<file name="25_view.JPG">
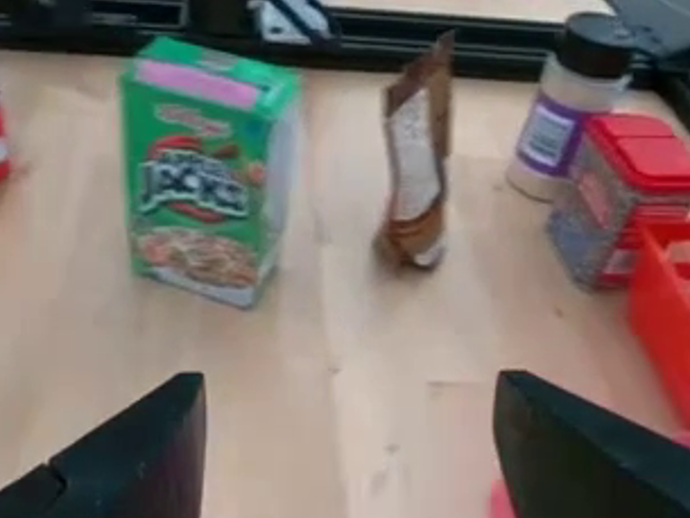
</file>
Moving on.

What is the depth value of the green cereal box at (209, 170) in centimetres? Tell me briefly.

The depth is 33.6 cm.

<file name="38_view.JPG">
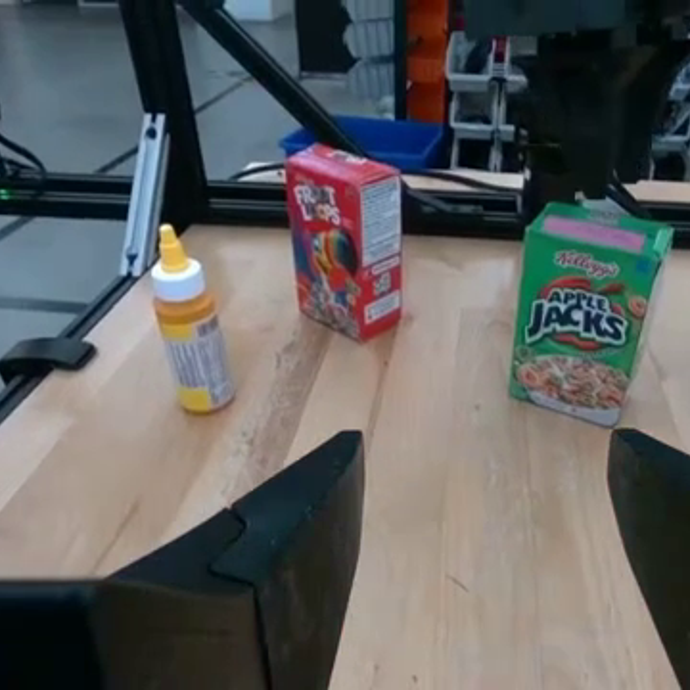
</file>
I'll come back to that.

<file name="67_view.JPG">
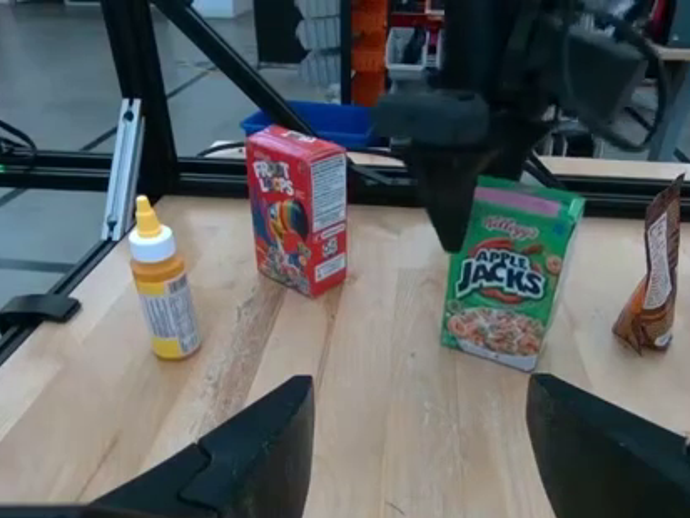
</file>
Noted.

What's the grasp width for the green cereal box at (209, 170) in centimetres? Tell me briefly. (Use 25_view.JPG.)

Something like 8.0 cm.

